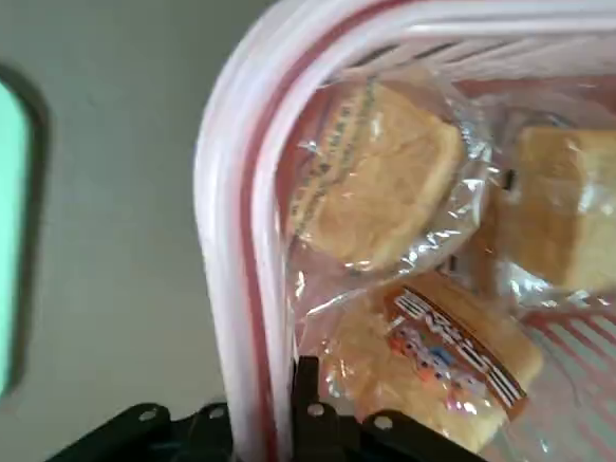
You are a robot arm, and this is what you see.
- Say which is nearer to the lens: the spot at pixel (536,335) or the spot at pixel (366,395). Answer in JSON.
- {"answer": "spot at pixel (366,395)"}
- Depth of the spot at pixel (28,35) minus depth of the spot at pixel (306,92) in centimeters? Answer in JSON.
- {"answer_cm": 18.0}
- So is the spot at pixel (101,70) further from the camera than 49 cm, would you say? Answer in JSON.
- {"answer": false}
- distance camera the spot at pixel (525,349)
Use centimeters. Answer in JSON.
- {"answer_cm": 18.6}
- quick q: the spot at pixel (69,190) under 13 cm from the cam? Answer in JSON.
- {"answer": false}
